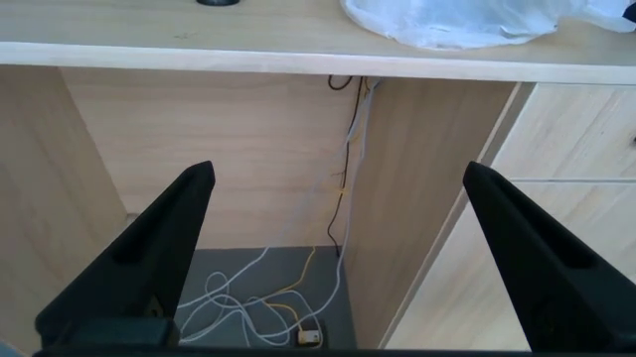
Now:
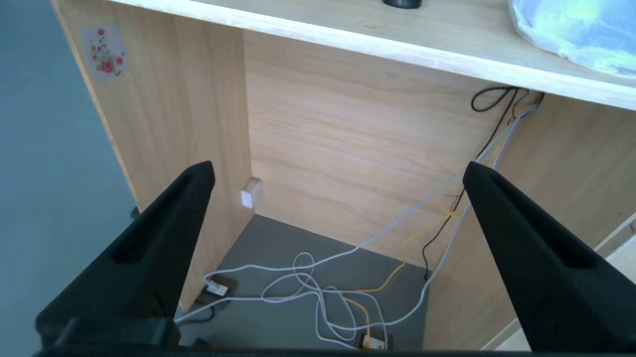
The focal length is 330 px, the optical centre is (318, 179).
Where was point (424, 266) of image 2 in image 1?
[333, 243]
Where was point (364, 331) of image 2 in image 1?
[296, 329]
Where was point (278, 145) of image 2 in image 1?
[146, 171]
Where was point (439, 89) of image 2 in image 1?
[295, 76]
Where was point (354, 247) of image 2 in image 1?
[263, 249]
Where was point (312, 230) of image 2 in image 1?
[216, 247]
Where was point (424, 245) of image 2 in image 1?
[328, 225]
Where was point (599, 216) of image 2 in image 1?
[453, 168]
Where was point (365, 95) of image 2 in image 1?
[224, 97]
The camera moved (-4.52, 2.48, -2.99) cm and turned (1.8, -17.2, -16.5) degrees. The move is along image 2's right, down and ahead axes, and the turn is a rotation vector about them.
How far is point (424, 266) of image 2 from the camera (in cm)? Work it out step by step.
Same point in image 1: (333, 243)
Lens distortion: small
Without the rotation = (333, 243) rotated by (-1.8, 17.2, 16.5) degrees = (414, 274)
Disparity in x = 414 − 424 = -10 px
Pixels from centre = 414 − 318 = 96 px
Depth = (focal length × move right − pixels from centre × move ahead) / disparity = (330 × (-4.52) − 96 × (-2.99)) / (-10) = (-1491.6 − (-287.04)) / (-10) = -1204.56 / (-10) = 120.5 cm
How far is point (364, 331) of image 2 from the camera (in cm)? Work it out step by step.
Same point in image 1: (296, 329)
Lens distortion: small
Without the rotation = (296, 329) rotated by (-1.8, 17.2, 16.5) degrees = (351, 344)
Disparity in x = 351 − 364 = -13 px
Pixels from centre = 351 − 318 = 33 px
Depth = (focal length × move right − pixels from centre × move ahead) / disparity = (330 × (-4.52) − 33 × (-2.99)) / (-13) = (-1491.6 − (-98.67)) / (-13) = -1392.93 / (-13) = 107.1 cm
